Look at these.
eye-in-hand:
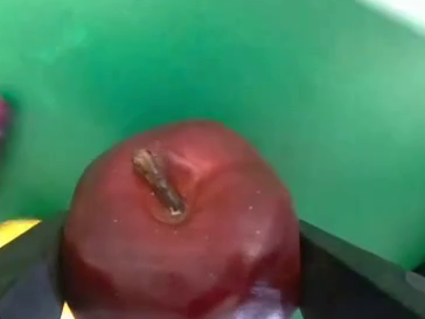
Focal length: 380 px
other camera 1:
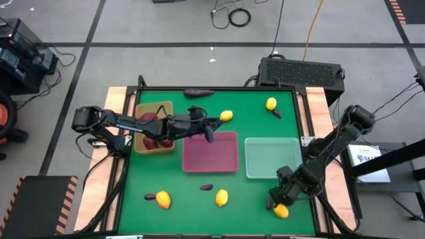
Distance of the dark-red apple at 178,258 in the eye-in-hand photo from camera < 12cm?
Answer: yep
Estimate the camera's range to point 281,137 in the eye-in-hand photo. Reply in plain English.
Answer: Approximately 14.7cm.
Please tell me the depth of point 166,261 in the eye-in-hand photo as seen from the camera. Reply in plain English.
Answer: Around 8.1cm.
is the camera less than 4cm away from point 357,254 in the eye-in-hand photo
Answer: nope
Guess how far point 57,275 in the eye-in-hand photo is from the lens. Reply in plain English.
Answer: Approximately 8.0cm.
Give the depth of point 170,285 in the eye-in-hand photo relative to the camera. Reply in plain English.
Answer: I'd say 8.0cm.
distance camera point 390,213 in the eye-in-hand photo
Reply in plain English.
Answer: It's 16.6cm away.
